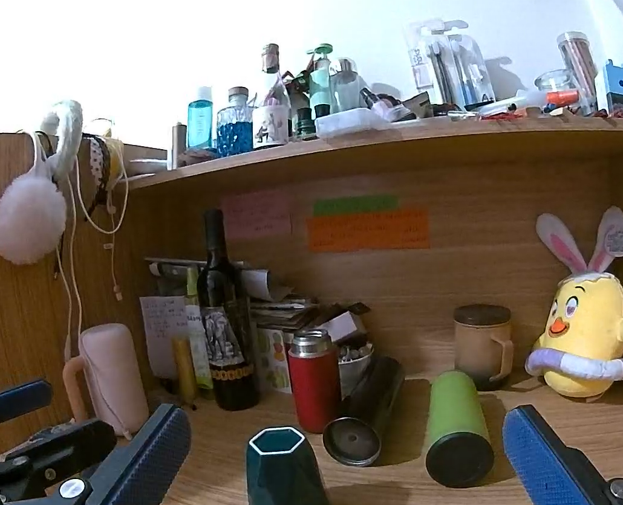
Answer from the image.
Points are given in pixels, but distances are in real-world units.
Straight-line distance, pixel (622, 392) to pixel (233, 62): 92.5 centimeters.
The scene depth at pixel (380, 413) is 37.8 centimeters.
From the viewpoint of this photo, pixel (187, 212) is 74.4 centimeters away.
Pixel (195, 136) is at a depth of 59.2 centimeters.
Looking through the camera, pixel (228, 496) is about 31.3 centimeters away.
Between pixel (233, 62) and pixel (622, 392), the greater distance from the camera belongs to pixel (233, 62).
